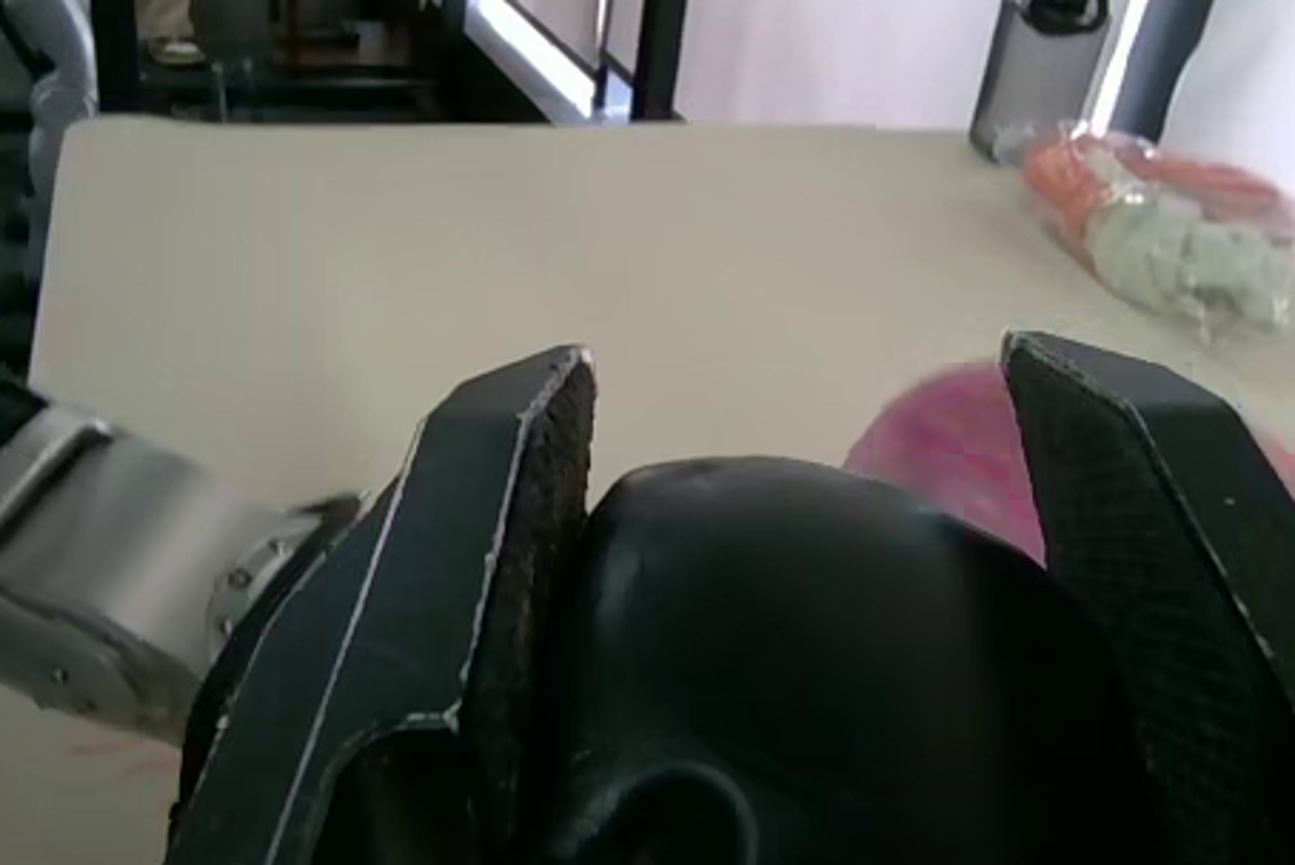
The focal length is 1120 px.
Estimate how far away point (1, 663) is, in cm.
27.4
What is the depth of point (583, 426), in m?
0.09
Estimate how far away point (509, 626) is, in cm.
6.6
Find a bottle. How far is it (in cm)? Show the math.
Location: (1053, 15)
Opposite edges: (1000, 20), (1102, 46)
Size in pixels = √((1102 - 1000)² + (46 - 20)²) = 105 px
Real size ≈ 8.3 cm
Depth = focal length × real size / size in pixels = 1120 × 8.3 / 105 = 88.5 cm
